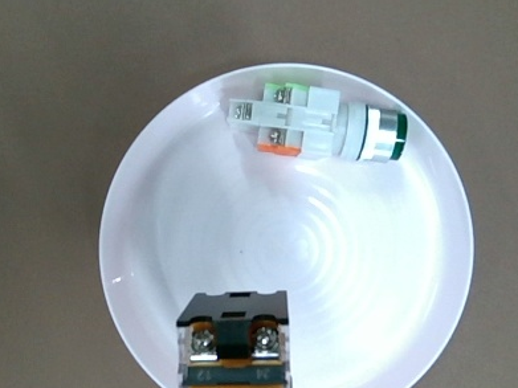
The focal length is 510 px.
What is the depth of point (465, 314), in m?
0.27
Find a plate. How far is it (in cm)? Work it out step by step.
Position in the image: (366, 241)
Edges: (108, 197), (469, 281)
Apparent size = sqrt((469 - 108)^2 + (281 - 197)^2) = 371 px
Real size ≈ 18.3 cm
Depth = focal length * real size / apparent size = 510 * 18.3 / 371 = 25.2 cm
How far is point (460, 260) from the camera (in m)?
0.26
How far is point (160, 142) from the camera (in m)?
0.25
